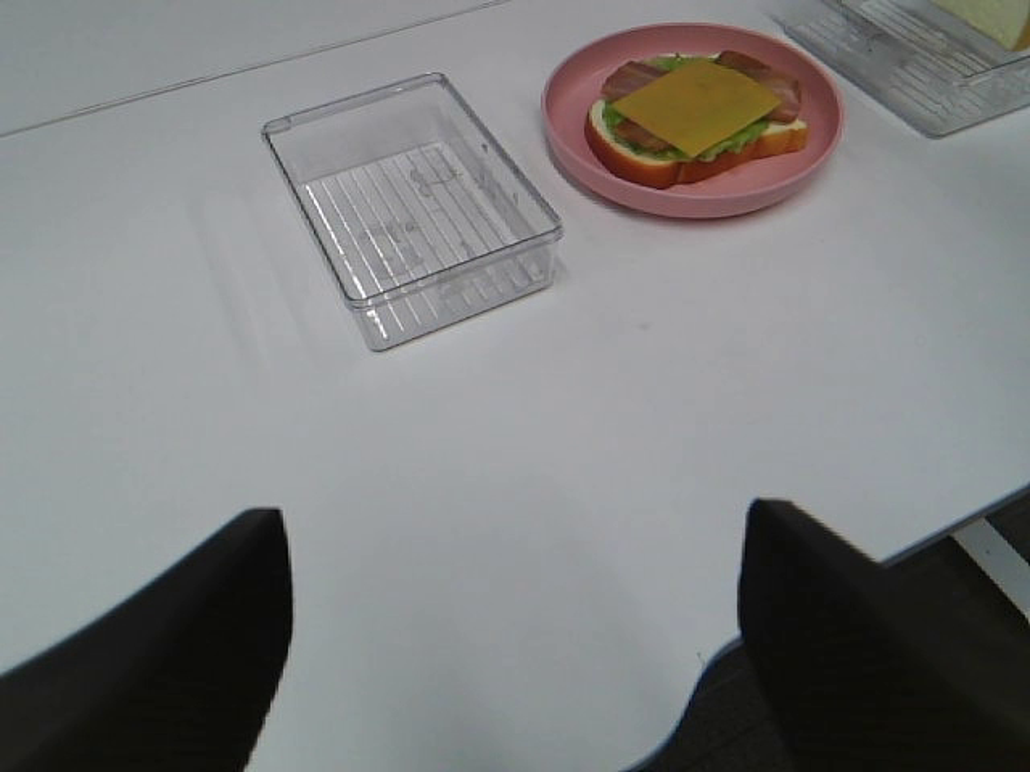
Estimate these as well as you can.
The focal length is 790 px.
distance from the bread at (784, 137) to the sandwich at (678, 119): 3 in
